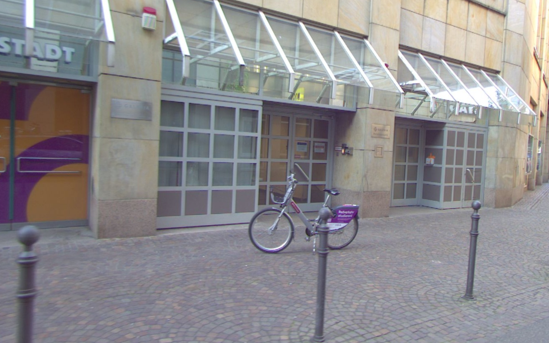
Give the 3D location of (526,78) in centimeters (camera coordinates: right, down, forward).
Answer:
(930, -331, 1423)

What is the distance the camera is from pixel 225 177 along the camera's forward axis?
7.89 metres

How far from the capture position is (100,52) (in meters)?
5.26

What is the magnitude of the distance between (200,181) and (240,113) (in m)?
1.47

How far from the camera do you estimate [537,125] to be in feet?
73.0

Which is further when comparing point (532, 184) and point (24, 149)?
point (532, 184)

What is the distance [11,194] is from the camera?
6.68 metres

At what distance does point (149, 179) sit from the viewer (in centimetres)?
667

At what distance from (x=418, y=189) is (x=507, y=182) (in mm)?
3054

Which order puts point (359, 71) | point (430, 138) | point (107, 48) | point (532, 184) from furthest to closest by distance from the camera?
point (532, 184)
point (430, 138)
point (359, 71)
point (107, 48)

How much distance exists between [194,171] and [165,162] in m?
0.54

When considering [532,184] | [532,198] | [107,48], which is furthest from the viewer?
[532,184]

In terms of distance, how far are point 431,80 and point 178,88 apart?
6485 millimetres

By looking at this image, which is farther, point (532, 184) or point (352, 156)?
point (532, 184)

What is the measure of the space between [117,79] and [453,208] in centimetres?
857

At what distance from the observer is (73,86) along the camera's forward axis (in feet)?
22.9

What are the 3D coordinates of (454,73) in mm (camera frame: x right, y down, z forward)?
(4921, -2581, 10692)

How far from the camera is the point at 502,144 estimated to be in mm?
11675

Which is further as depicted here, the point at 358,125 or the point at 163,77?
the point at 358,125

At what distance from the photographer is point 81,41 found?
20.3 ft

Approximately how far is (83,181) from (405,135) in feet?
26.3

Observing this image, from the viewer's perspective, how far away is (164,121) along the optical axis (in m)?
7.15

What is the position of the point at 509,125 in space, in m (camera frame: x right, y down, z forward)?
(7.13, -1.34, 11.78)
